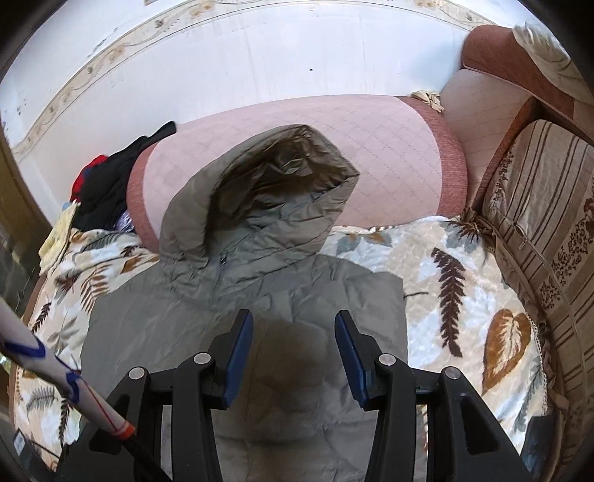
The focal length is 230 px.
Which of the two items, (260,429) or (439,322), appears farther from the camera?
(439,322)

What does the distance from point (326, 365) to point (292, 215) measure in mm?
211

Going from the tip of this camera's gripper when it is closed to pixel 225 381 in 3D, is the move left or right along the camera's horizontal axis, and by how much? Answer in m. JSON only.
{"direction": "left", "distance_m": 0.024}

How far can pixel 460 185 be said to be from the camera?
1.255ft

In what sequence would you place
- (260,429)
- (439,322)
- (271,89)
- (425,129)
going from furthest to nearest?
(271,89) → (425,129) → (439,322) → (260,429)

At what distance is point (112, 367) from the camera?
216 mm

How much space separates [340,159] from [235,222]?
0.662ft

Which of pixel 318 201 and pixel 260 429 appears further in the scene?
pixel 318 201

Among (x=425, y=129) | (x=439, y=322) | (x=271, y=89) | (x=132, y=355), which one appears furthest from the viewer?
(x=271, y=89)

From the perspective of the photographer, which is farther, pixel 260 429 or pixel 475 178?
pixel 475 178

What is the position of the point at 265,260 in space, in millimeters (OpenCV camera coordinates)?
(-43, 6, 349)

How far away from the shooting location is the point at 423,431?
0.572 feet

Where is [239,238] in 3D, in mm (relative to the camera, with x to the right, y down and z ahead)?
(-91, -29, 378)

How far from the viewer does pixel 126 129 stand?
1.701 ft

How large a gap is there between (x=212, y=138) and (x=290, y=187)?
0.719ft

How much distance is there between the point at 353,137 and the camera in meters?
0.372

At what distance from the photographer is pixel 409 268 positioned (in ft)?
1.167

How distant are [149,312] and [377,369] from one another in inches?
11.93

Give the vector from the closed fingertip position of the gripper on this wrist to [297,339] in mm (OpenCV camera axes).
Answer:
(4, 54, 107)

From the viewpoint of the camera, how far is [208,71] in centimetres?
43.6

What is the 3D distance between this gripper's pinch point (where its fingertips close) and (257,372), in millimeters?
126

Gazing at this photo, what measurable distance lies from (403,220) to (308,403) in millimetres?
385

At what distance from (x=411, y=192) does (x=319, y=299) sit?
0.286m

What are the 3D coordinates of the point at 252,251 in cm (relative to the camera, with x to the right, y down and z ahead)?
(-6.4, -0.6, 35.2)

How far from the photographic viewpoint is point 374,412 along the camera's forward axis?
0.637 ft

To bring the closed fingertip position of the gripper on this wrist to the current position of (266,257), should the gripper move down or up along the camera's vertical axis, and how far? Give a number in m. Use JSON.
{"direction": "up", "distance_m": 0.035}

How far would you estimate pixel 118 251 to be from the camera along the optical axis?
0.457 metres
